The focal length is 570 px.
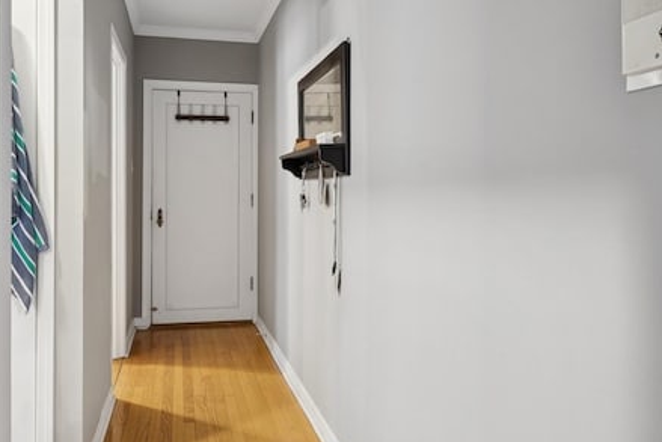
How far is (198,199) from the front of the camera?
4852 millimetres

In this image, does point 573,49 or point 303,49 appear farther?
point 303,49

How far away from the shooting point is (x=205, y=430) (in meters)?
2.88

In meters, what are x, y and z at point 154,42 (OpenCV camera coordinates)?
(-1.47, -1.49, 4.66)

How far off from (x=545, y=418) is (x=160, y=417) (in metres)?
2.35

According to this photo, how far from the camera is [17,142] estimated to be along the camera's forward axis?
2085 millimetres

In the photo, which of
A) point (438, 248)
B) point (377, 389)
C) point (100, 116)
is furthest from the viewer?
point (100, 116)

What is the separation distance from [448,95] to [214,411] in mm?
2297

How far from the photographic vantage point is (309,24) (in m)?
3.02

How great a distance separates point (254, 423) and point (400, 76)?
1.99 meters

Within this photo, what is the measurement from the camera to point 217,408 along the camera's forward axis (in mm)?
3168

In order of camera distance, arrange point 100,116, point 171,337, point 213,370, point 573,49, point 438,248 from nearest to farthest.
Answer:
point 573,49, point 438,248, point 100,116, point 213,370, point 171,337

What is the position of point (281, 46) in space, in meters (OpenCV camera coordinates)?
(-0.34, -1.19, 3.83)

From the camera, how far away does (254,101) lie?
16.1 feet

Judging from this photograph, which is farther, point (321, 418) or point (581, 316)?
point (321, 418)

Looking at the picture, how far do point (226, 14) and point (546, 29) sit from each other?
362 centimetres

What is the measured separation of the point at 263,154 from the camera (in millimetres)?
4679

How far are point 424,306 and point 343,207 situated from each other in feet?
2.74

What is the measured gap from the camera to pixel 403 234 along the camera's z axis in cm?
184

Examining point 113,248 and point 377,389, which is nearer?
point 377,389

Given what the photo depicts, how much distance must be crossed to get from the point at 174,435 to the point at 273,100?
2372 millimetres

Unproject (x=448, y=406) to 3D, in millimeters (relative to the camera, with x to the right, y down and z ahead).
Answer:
(314, 498, 1578)

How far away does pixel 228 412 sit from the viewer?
3111 mm
